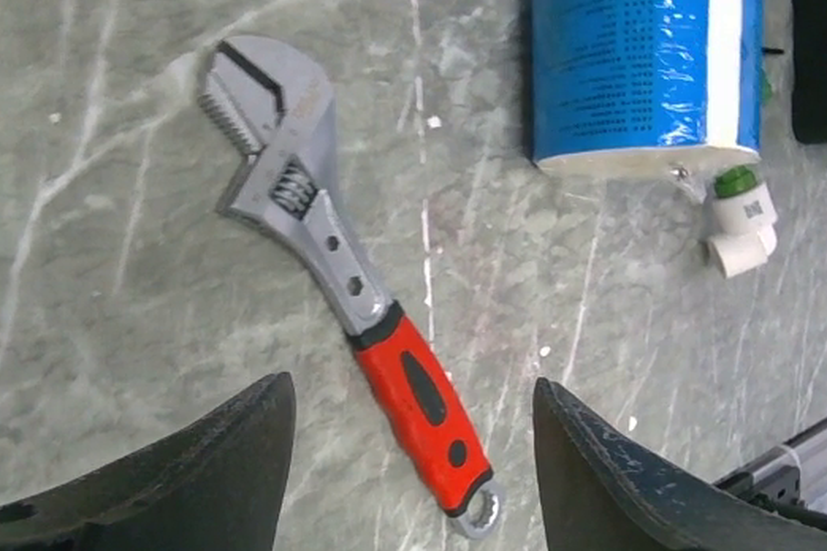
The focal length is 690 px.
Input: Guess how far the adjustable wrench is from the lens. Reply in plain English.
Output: It's roughly 252 mm from the lens.
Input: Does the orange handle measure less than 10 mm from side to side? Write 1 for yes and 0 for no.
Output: 0
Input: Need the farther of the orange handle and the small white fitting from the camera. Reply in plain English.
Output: The small white fitting lies farther out.
